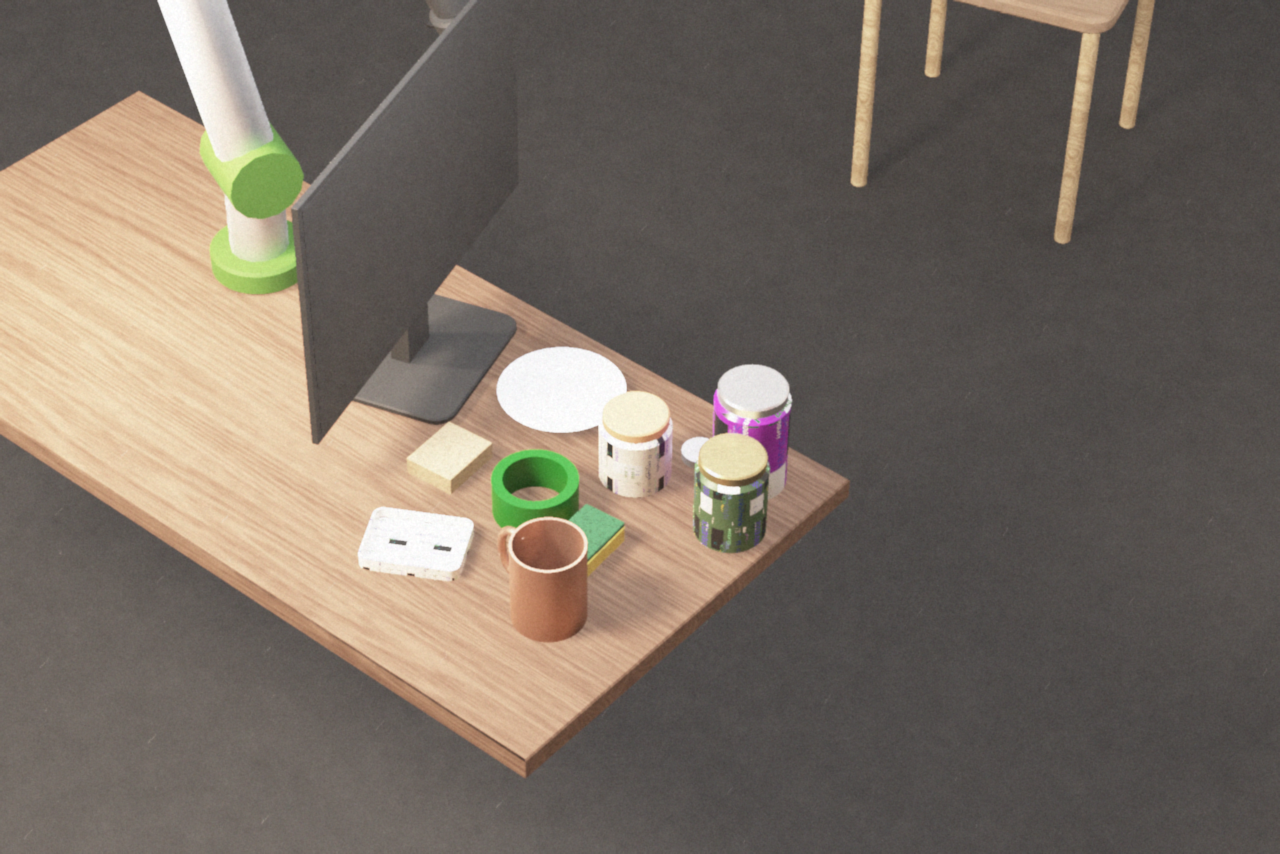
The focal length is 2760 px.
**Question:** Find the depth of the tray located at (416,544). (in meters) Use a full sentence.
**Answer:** The tray located at (416,544) is at a depth of 3.16 m.

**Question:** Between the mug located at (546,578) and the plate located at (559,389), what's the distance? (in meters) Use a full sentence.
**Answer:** The straight-line distance between the mug located at (546,578) and the plate located at (559,389) is 0.43 m.

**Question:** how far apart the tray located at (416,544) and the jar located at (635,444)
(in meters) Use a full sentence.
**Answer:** The segment joining the tray located at (416,544) and the jar located at (635,444) has a length of 0.28 m.

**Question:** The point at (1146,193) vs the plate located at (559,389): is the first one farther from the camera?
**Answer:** Yes.

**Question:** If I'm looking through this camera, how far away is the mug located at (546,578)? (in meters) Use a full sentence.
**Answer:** Seen from the camera, the mug located at (546,578) lies at a depth of 2.99 m.

